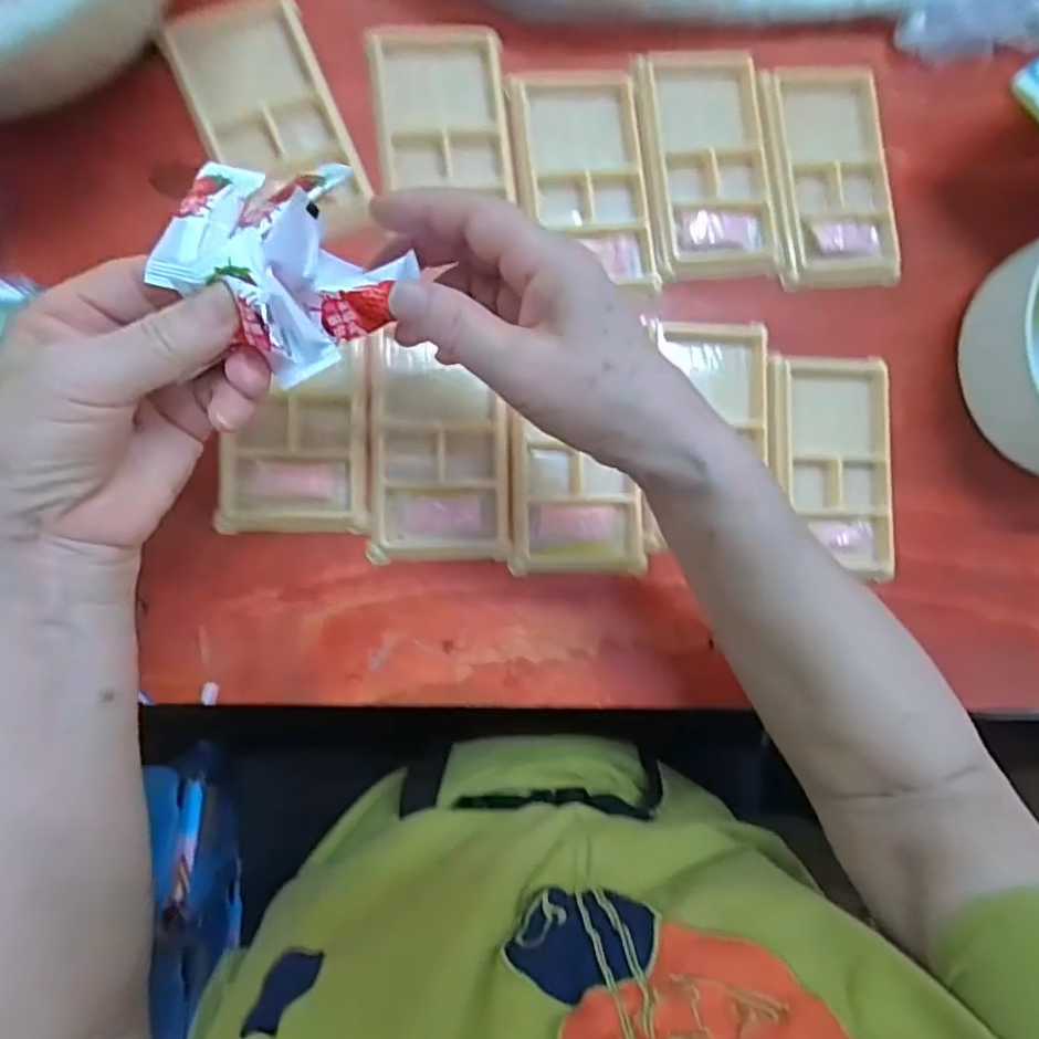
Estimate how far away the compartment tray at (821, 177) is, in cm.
40.7
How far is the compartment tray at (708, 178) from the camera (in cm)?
39.9
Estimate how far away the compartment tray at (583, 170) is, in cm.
38.5
